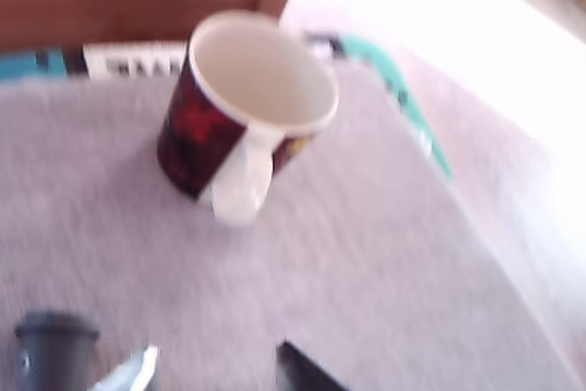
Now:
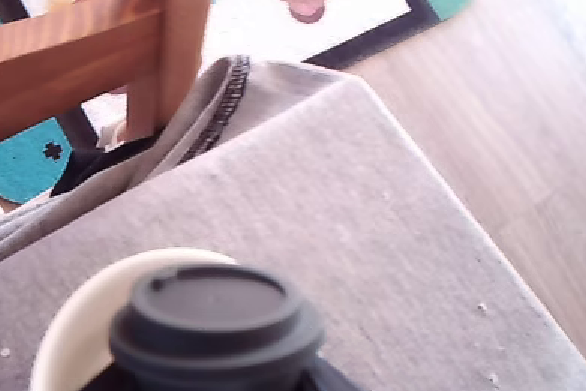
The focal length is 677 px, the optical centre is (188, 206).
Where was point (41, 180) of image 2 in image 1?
hidden
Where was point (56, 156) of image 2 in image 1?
hidden
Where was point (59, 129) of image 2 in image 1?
hidden
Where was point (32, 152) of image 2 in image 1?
hidden
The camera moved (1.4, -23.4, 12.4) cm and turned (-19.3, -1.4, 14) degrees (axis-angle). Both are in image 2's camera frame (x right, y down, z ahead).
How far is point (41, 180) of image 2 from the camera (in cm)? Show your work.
Match in image 1: hidden, so can't triangulate
Depth by eye: about 84.6 cm
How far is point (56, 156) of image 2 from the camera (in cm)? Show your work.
Match in image 1: hidden, so can't triangulate
Depth by eye: about 86.1 cm
